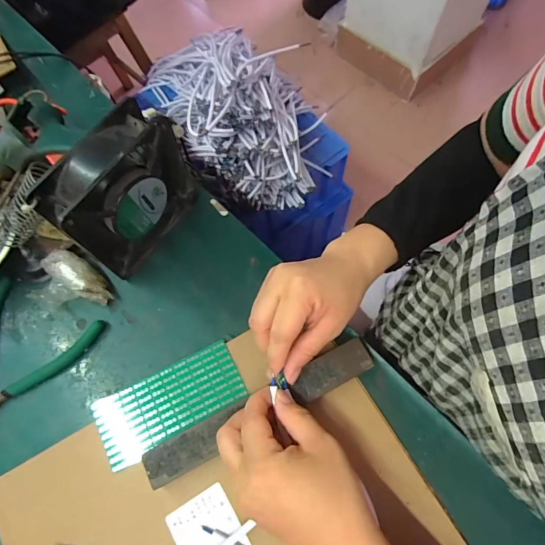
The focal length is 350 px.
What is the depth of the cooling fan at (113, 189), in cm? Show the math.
Endpoints: (172, 123), (70, 239)
Actual span: about 13.9 cm
Span in pixels = sqrt((172 - 70)^2 + (239 - 123)^2) = 154 px
Depth = focal length * actual span / span in pixels = 350 * 13.9 / 154 = 31.6 cm
